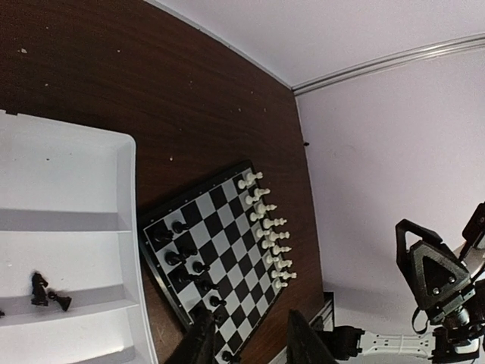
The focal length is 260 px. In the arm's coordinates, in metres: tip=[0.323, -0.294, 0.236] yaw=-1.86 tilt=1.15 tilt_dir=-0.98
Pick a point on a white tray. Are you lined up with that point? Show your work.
White tray: pixel (68, 218)
Spot straight below the gripper: (77, 281)
Offset right in the image ≈ -0.020 m
Offset up in the image ≈ 0.064 m
Image right, in the arm's axes = (cos(yaw), sin(yaw)) = (cos(-1.86), sin(-1.86)) = (-0.285, -0.958)
Image up, in the arm's axes = (-sin(yaw), cos(yaw)) = (0.958, -0.285)
Move = offset right × image right + offset up × image up = -0.020 × (-0.285, -0.958) + 0.064 × (0.958, -0.285) = (0.067, 0.001) m
Target = tip + move = (0.323, -0.294) + (0.067, 0.001) = (0.390, -0.293) m
Distance to move = √(0.067² + 0.001²) = 0.067 m
Lined up (within 0.02 m)? 0.067 ≥ 0.02, so no
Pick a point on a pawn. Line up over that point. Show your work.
Pawn: pixel (64, 301)
Spot straight below the gripper: (77, 281)
Offset right in the image ≈ -0.016 m
Offset up in the image ≈ -0.021 m
Image right, in the arm's axes = (cos(yaw), sin(yaw)) = (cos(-1.86), sin(-1.86)) = (-0.285, -0.958)
Image up, in the arm's axes = (-sin(yaw), cos(yaw)) = (0.958, -0.285)
Move = offset right × image right + offset up × image up = -0.016 × (-0.285, -0.958) + (-0.021) × (0.958, -0.285) = (-0.016, 0.021) m
Target = tip + move = (0.323, -0.294) + (-0.016, 0.021) = (0.307, -0.273) m
Distance to move = √((-0.016)² + 0.021²) = 0.026 m
Lined up already (within 0.02 m)? 0.026 ≥ 0.02, so no
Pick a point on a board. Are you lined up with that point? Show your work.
Board: pixel (214, 210)
Spot straight below the gripper: (77, 281)
Offset right in the image ≈ 0.188 m
Offset up in the image ≈ 0.122 m
Image right, in the arm's axes = (cos(yaw), sin(yaw)) = (cos(-1.86), sin(-1.86)) = (-0.285, -0.958)
Image up, in the arm's axes = (-sin(yaw), cos(yaw)) = (0.958, -0.285)
Move = offset right × image right + offset up × image up = 0.188 × (-0.285, -0.958) + 0.122 × (0.958, -0.285) = (0.063, -0.215) m
Target = tip + move = (0.323, -0.294) + (0.063, -0.215) = (0.386, -0.509) m
Distance to move = √(0.063² + (-0.215)²) = 0.224 m
Lined up (within 0.02 m)? 0.224 ≥ 0.02, so no
